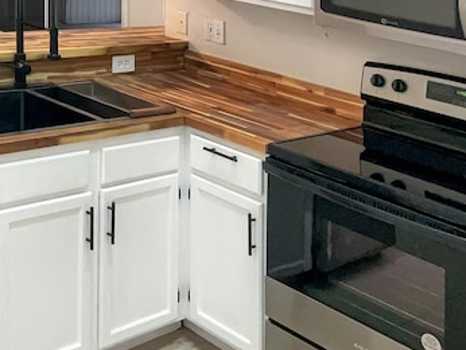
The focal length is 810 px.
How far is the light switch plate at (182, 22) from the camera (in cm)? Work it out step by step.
Endpoints: (182, 11), (182, 37)
Actual span ≈ 10.8 cm
Apparent span = 37 - 11 = 26 px
Depth = focal length * actual span / apparent span = 810 * 10.8 / 26 = 336.5 cm
